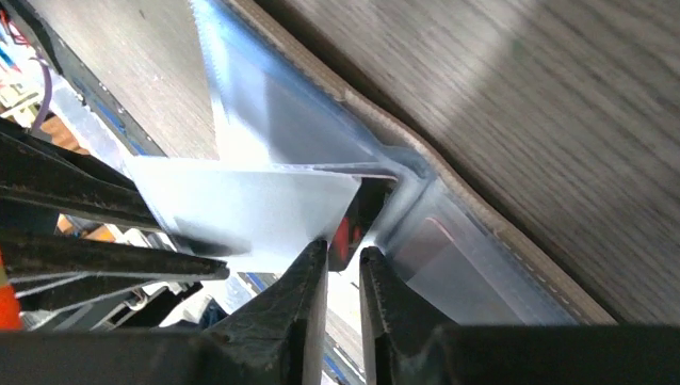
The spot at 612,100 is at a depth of 6cm.
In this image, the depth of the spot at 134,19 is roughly 20cm.
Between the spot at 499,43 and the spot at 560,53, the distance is 1cm.
